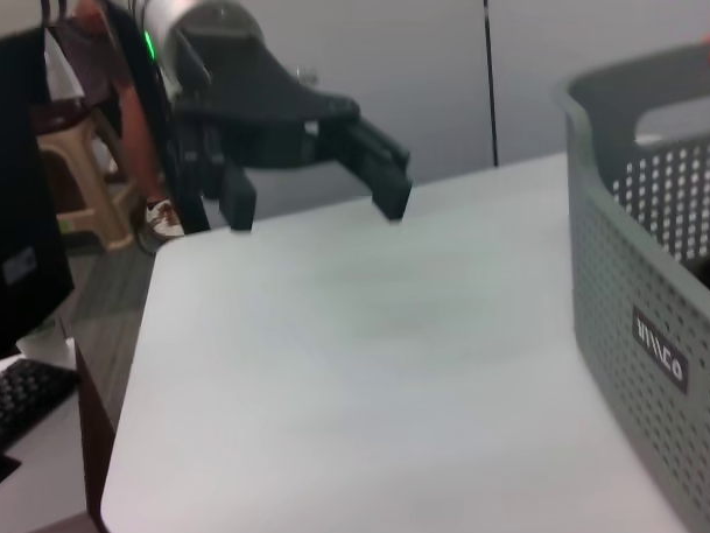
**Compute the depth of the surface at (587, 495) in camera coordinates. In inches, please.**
About 16.6 in.

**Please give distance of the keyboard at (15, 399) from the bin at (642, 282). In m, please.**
Estimated: 0.816 m.

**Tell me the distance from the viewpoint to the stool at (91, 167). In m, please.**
It's roughly 2.358 m from the lens.

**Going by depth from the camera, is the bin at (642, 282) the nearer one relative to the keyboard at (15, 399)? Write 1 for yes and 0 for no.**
1

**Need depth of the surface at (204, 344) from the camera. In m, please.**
I'd estimate 0.621 m.

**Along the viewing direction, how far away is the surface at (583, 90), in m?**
That's 0.462 m.

